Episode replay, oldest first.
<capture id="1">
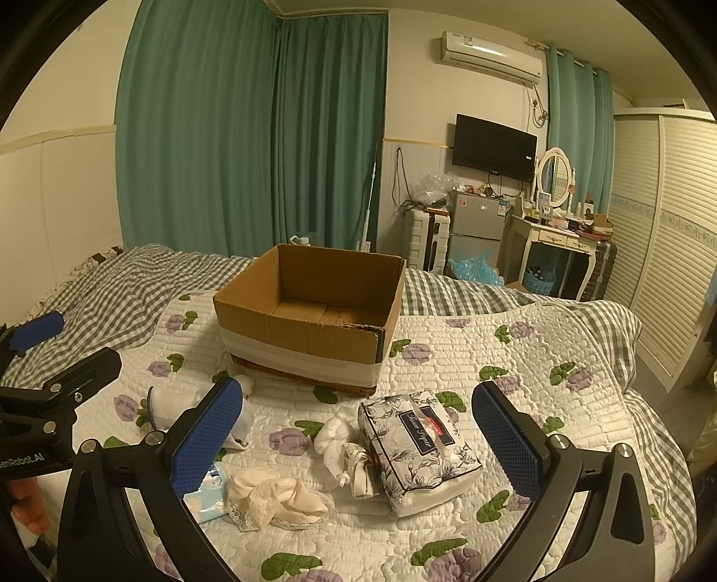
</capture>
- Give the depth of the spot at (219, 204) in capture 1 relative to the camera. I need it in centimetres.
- 145.6 cm
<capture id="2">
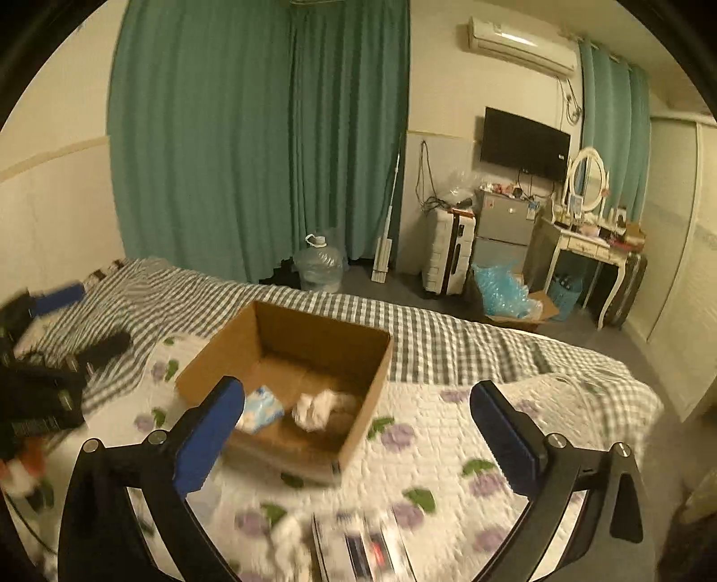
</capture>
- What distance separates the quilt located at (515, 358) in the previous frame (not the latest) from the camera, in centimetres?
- 37.9 cm
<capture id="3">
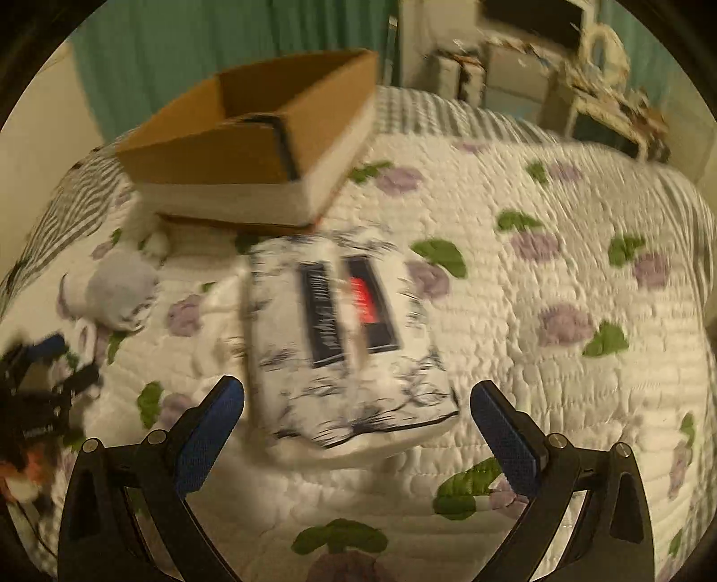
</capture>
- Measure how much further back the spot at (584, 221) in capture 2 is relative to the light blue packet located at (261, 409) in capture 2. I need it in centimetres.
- 113.4 cm
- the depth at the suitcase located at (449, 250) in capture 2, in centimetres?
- 170.4 cm
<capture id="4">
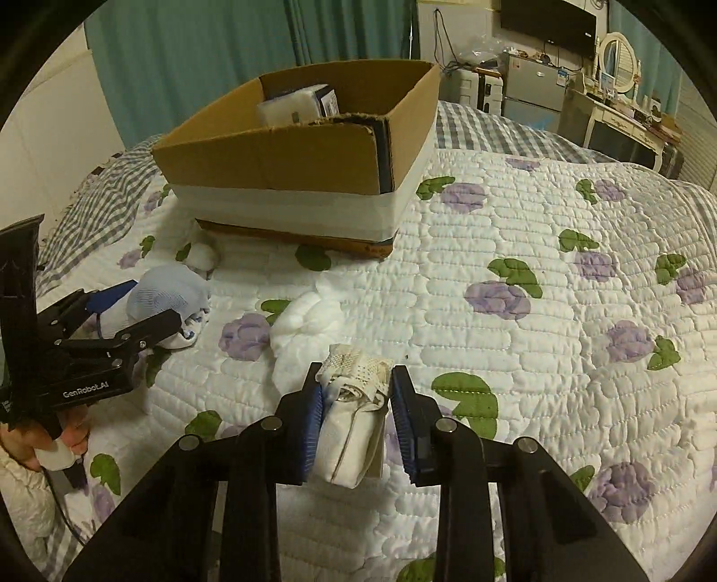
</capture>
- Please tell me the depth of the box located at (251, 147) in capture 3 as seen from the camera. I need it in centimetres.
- 13.9 cm
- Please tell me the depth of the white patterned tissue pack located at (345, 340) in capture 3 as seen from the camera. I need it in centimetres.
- 10.8 cm
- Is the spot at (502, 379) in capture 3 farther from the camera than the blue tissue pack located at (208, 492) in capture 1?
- No
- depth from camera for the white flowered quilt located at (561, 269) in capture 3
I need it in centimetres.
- 17.9 cm
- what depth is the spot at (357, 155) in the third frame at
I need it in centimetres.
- 24.6 cm
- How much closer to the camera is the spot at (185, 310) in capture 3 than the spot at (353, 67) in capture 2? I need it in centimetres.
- 139.6 cm
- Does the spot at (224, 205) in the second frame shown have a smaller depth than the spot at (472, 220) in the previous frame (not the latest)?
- No
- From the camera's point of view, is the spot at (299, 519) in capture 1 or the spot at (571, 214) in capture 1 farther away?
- The spot at (571, 214) in capture 1
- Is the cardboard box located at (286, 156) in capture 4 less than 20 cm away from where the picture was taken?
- Yes
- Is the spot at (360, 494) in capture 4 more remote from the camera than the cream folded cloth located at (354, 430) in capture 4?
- Yes
